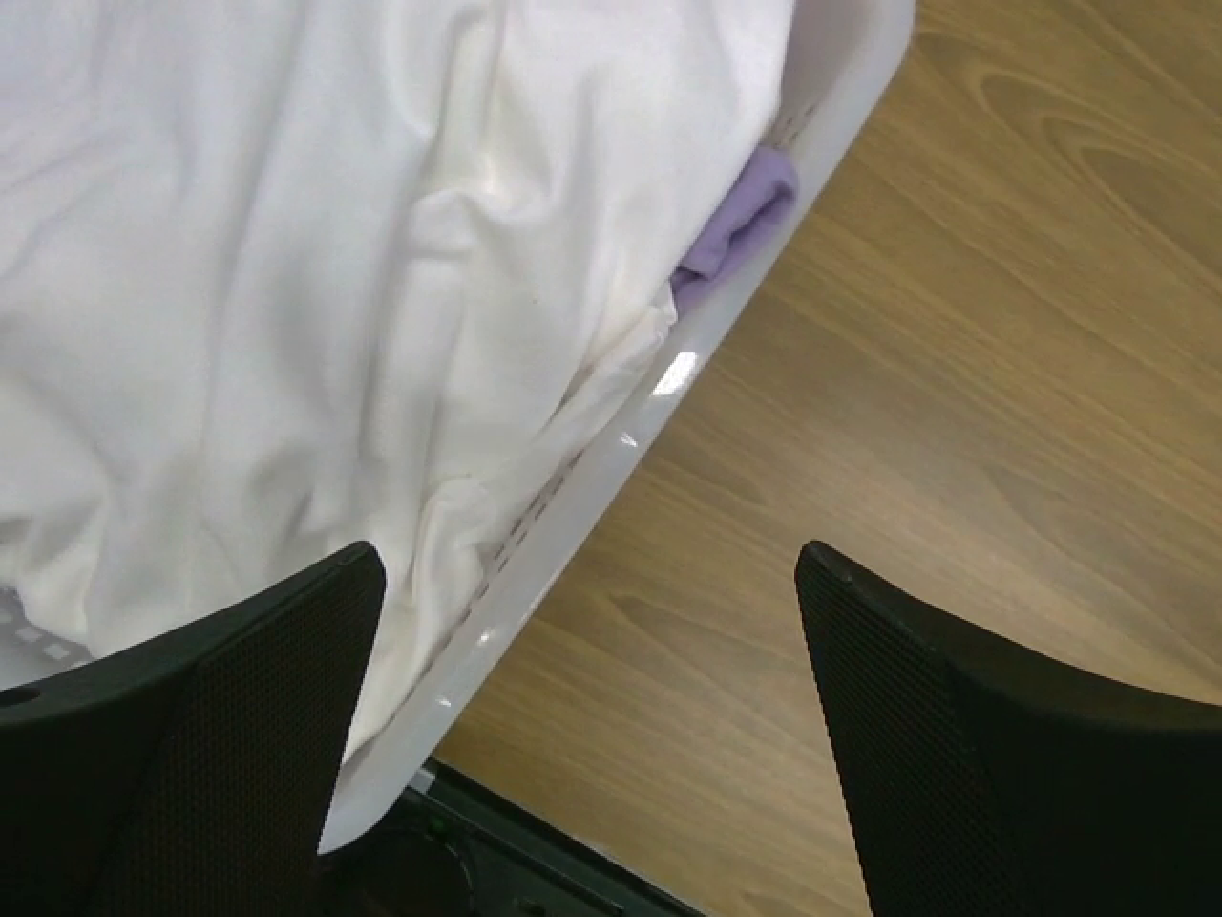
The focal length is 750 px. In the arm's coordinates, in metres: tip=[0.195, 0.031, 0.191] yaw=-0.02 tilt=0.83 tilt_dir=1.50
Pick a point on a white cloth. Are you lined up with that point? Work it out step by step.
White cloth: at (337, 256)
Where the gripper would land if it went straight down: (579, 518)
Gap right in the image ≈ -0.057 m
Gap up in the image ≈ 0.067 m
Image right, in the arm's axes = (cos(yaw), sin(yaw)) = (cos(-0.02), sin(-0.02)) = (1.000, -0.020)
Image up, in the arm's axes = (-sin(yaw), cos(yaw)) = (0.020, 1.000)
Move = gap right × image right + gap up × image up = -0.057 × (1.000, -0.020) + 0.067 × (0.020, 1.000) = (-0.056, 0.068) m
Goal = tip + move = (0.195, 0.031) + (-0.056, 0.068) = (0.139, 0.099) m
Length of the move = √((-0.056)² + 0.068²) = 0.088 m
Lined up (within 0.02 m)? 0.088 ≥ 0.02, so no
